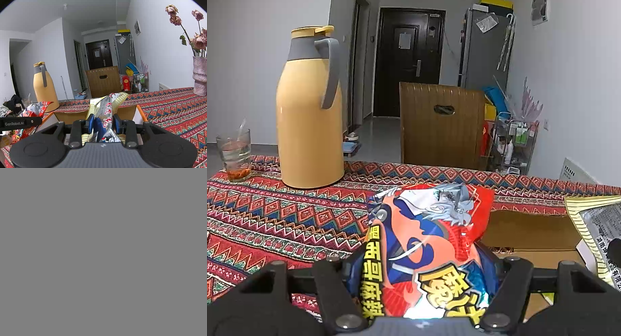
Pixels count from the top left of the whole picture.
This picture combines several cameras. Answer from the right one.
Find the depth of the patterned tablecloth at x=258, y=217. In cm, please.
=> 36.0 centimeters
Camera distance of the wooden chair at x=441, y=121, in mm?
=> 1068 millimeters
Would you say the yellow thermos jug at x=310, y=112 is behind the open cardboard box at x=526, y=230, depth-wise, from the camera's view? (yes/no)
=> yes
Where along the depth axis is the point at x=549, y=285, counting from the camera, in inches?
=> 3.3 inches
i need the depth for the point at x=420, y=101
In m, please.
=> 1.044 meters
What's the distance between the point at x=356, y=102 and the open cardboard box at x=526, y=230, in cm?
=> 371.1 centimeters
